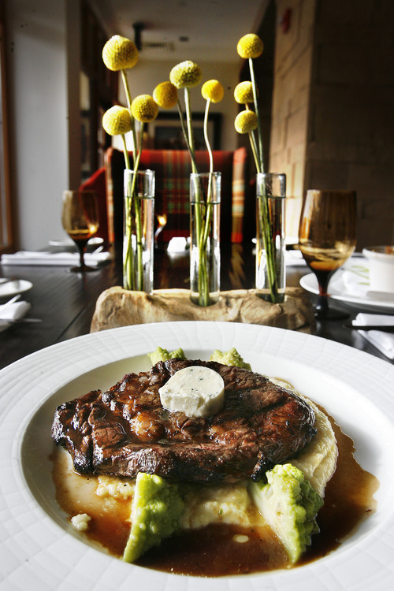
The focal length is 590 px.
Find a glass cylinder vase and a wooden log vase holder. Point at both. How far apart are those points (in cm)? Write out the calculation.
Glass cylinder vase: at (204, 237), depth ≈ 64.4 cm
Wooden log vase holder: at (185, 310), depth ≈ 65.5 cm
Gap across the image ≈ 8.2 cm
Depth gap = 65.5 − 64.4 = 1.1 cm
Straight-line distance = √(gap across the image² + depth gap²) = √(8.2² + 1.1²) = 8.3 cm
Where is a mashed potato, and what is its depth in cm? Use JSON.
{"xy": [196, 494], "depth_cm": 40.4}
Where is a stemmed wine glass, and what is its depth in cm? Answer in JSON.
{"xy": [327, 239], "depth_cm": 68.2}
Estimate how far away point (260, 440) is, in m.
0.412
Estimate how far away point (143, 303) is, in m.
0.644
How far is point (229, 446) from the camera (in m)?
0.405
